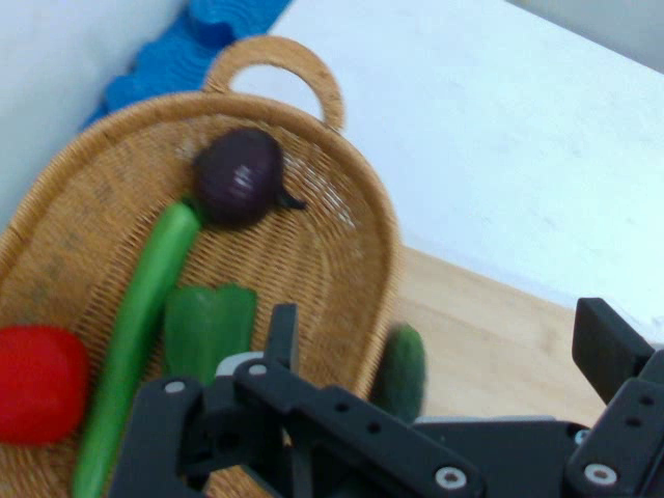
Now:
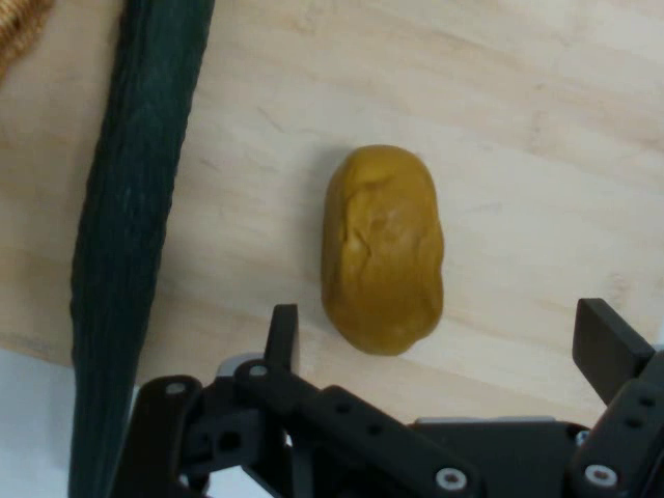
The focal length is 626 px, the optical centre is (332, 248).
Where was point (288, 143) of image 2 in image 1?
out of view
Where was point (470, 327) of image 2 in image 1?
out of view
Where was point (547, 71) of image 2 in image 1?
out of view
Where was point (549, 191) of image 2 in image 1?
out of view
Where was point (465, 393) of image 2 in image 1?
out of view
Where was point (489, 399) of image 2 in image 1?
out of view
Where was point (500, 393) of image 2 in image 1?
out of view
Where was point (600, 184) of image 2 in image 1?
out of view
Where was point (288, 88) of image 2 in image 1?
out of view
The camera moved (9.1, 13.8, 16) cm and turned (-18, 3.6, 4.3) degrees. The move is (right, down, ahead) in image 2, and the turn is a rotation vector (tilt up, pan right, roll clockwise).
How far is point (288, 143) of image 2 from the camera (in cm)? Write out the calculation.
Match in image 1: out of view, so can't triangulate
Depth ≈ 26.2 cm
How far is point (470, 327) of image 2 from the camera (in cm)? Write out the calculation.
Match in image 1: out of view, so can't triangulate
Depth ≈ 27.5 cm
